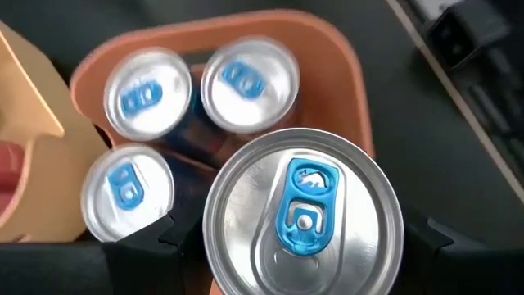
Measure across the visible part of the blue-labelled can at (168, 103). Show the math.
True span ≈ 4.9 cm
Edge pixels: (157, 140), (183, 60)
Apparent span = √((183 - 157)² + (140 - 60)²) = 84 px
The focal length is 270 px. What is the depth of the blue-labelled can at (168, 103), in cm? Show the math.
Depth = focal length × true span / apparent span = 270 × 4.9 / 84 = 15.8 cm
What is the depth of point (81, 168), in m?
0.22
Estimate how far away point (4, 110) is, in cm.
32.1
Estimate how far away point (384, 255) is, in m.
0.06
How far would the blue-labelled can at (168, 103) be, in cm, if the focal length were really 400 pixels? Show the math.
Depth = focal length × true span / apparent span = 400 × 4.9 / 84 = 23.3 cm
